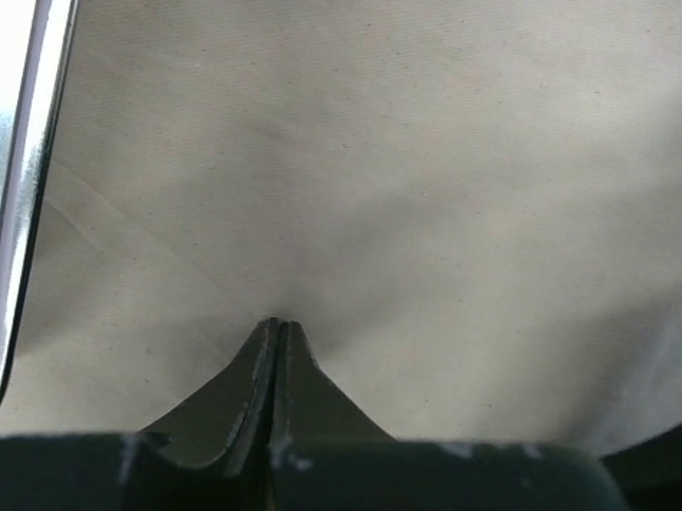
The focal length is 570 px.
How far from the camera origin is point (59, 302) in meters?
0.13

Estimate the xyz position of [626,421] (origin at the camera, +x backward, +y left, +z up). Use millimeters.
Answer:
(-202, -100, -58)

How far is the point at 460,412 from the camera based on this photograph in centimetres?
17.7

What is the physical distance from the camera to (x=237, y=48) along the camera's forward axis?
4.68 inches

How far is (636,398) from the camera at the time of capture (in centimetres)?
19.8

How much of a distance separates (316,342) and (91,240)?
0.06 m

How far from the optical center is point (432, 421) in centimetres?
17.5

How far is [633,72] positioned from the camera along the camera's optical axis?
14.7 cm

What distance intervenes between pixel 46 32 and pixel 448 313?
4.65 inches

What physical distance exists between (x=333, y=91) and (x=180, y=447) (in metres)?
0.09

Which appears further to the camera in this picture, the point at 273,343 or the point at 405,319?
the point at 405,319

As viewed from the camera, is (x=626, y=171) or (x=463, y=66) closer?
(x=463, y=66)

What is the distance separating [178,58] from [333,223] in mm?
52

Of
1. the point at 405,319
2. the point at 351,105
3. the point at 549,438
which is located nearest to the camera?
the point at 351,105

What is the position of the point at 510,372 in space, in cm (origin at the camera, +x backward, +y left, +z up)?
(-17.7, -5.2, -3.6)

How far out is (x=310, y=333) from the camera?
0.15m

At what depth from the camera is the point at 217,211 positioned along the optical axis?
132 mm

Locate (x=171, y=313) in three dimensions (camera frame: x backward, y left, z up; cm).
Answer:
(-13.8, 4.2, -1.5)

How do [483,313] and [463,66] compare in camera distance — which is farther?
[483,313]

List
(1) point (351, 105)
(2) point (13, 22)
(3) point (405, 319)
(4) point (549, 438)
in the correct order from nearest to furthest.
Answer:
(2) point (13, 22) < (1) point (351, 105) < (3) point (405, 319) < (4) point (549, 438)

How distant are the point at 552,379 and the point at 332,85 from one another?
0.12 meters

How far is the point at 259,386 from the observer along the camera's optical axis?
9.6 centimetres

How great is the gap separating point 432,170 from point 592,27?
0.05 meters
